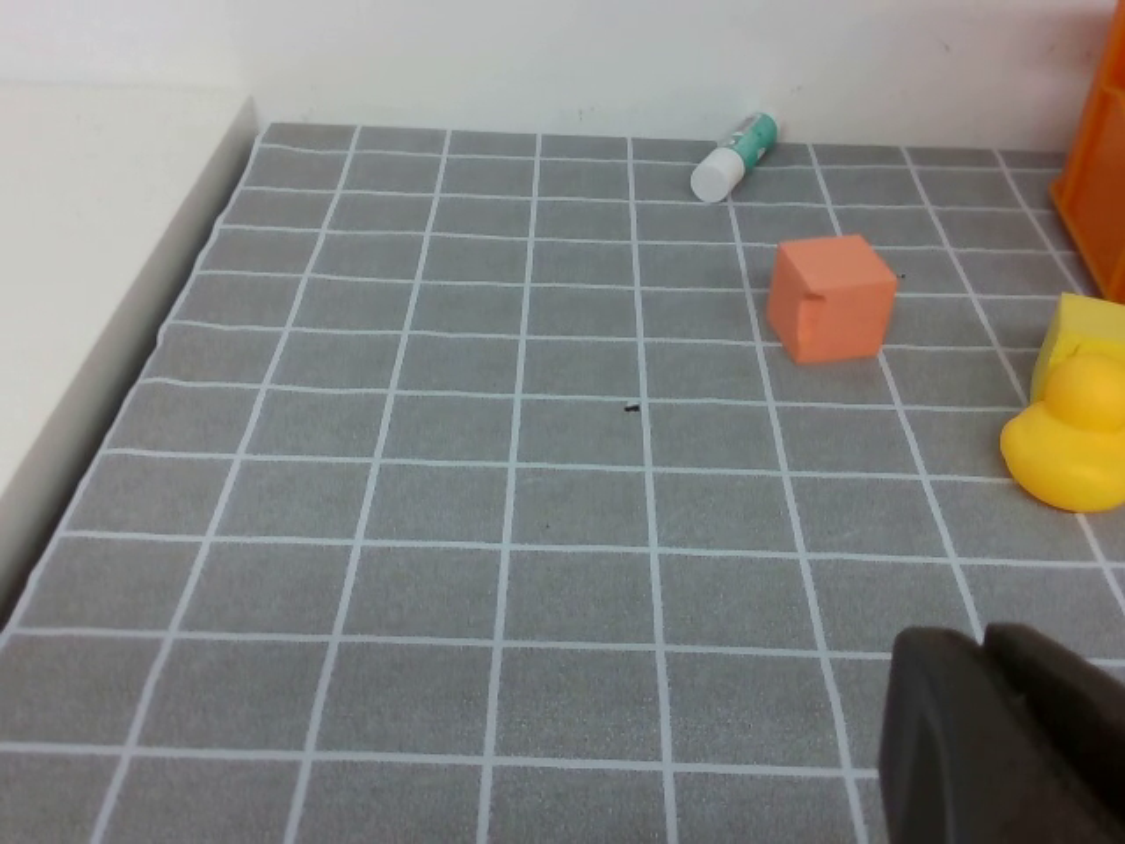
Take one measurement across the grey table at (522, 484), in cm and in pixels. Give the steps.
Physical span: about 33.8 cm
Edge pixels: (83, 484), (1011, 484)
Apparent span = 1011 - 83 = 928 px
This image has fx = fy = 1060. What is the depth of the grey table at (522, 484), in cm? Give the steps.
Depth = focal length * physical span / apparent span = 1060 * 33.8 / 928 = 38.6 cm
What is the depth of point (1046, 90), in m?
0.591
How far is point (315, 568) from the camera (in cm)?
35.6
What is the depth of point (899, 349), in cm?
45.9
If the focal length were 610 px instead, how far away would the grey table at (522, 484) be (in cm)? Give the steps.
Depth = focal length * physical span / apparent span = 610 * 33.8 / 928 = 22.2 cm
